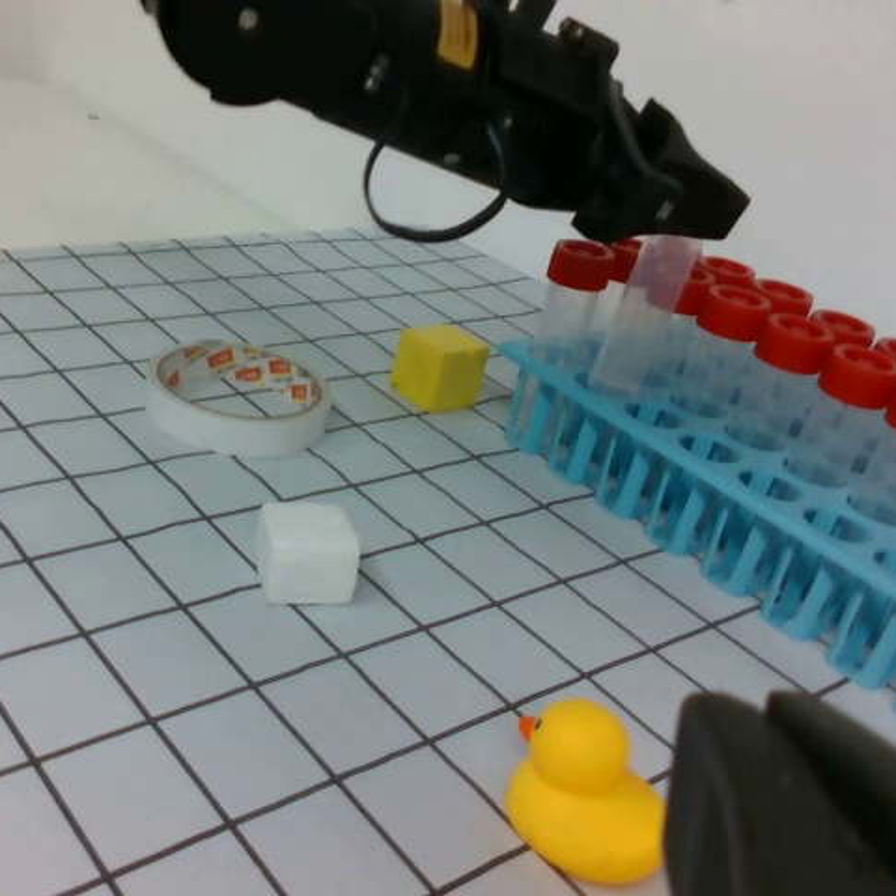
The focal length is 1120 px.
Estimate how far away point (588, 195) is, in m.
0.466
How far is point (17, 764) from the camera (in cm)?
33.7
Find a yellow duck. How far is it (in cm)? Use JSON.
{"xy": [590, 816], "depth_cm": 32.1}
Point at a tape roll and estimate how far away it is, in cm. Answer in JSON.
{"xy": [180, 372], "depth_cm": 58.6}
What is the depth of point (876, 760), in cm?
9.6
